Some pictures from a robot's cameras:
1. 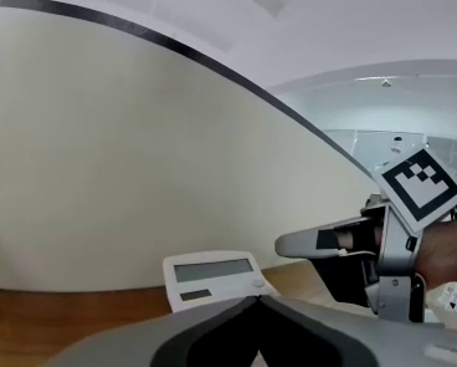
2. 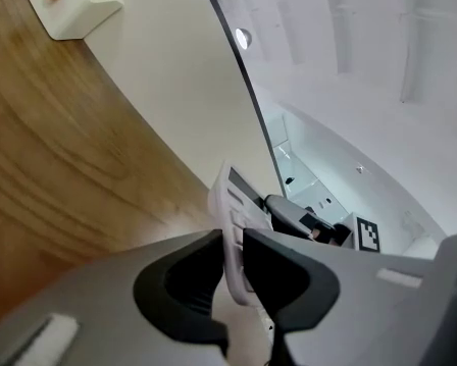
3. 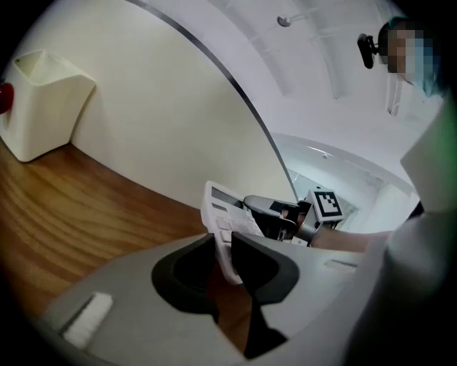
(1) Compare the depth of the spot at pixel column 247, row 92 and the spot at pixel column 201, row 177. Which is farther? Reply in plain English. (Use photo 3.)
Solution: From the camera's viewpoint, the farther of the spot at pixel column 247, row 92 and the spot at pixel column 201, row 177 is the spot at pixel column 247, row 92.
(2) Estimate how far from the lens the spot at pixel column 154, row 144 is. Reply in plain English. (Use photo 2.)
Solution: The spot at pixel column 154, row 144 has a depth from the camera of 0.316 m.
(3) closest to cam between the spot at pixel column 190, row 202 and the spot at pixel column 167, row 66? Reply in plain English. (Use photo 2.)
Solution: Comparing how far the spot at pixel column 190, row 202 and the spot at pixel column 167, row 66 are from the camera, the nearer is the spot at pixel column 167, row 66.
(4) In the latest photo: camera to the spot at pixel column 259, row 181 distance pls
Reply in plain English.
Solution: Seen from the camera, the spot at pixel column 259, row 181 lies at a depth of 0.320 m.
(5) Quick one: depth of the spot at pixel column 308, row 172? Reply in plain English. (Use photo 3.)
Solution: The spot at pixel column 308, row 172 sits 2.894 m from the camera.
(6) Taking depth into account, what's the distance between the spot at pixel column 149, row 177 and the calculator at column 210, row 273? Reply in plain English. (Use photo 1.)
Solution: The direct distance between the spot at pixel column 149, row 177 and the calculator at column 210, row 273 works out to 0.116 m.
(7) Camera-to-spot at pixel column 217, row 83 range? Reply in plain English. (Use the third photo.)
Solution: Along the camera's viewing axis, the spot at pixel column 217, row 83 is 0.149 m out.
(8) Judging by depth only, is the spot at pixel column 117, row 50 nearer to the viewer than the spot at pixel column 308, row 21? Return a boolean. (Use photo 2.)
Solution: True
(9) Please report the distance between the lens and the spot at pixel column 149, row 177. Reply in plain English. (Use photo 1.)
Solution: The spot at pixel column 149, row 177 appears at a camera distance of 0.182 m.
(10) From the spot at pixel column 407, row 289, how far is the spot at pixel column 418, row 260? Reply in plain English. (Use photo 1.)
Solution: The Euclidean distance from the spot at pixel column 407, row 289 to the spot at pixel column 418, row 260 measures 0.025 m.
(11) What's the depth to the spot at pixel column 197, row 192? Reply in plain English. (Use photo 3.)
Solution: From where the picture was taken, the spot at pixel column 197, row 192 is about 0.232 m away.
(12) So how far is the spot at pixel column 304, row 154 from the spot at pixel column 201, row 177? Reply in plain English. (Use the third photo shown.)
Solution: As the crow flies, the spot at pixel column 304, row 154 to the spot at pixel column 201, row 177 is 3.658 m.
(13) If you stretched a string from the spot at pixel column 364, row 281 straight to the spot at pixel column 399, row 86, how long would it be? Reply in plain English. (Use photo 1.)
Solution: Taking depth into account, the spot at pixel column 364, row 281 and the spot at pixel column 399, row 86 are 3.393 m apart.
